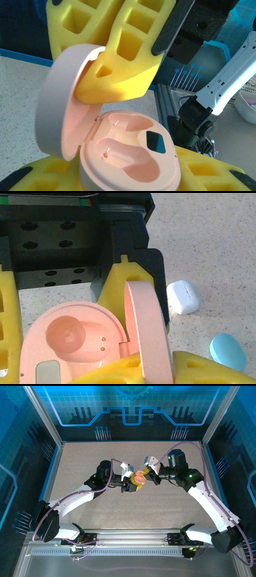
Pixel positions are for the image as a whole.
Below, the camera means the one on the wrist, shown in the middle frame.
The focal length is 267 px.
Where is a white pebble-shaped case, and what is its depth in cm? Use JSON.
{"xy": [182, 296], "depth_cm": 43.4}
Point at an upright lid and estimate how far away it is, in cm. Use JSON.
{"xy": [147, 338], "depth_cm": 7.4}
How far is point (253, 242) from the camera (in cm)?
55.1
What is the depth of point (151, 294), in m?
0.084
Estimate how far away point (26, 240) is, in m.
0.124
